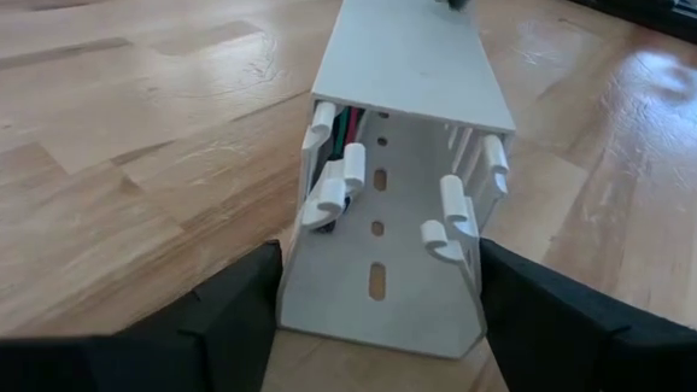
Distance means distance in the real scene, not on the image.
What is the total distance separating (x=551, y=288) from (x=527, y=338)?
0.039ft

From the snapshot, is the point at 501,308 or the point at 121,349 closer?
the point at 121,349

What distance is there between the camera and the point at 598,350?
0.199 feet

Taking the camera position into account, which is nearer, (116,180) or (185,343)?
(185,343)

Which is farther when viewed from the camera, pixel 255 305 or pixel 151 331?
pixel 255 305

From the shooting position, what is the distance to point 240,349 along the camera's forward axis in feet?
0.24

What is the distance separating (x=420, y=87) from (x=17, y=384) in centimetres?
12.0

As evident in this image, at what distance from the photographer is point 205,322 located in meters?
0.06

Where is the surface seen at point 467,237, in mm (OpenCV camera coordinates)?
(29, 10, 94)

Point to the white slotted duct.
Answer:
(409, 107)

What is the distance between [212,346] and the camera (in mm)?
62

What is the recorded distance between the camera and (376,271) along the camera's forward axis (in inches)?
5.37

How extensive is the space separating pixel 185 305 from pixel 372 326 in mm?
72

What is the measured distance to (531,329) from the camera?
0.08 metres

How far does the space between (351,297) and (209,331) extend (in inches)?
2.90

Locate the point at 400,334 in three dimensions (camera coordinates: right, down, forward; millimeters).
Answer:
(17, 44, 125)

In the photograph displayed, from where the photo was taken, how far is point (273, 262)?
0.312ft

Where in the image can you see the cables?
(345, 132)

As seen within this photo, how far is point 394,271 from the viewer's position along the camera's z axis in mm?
137
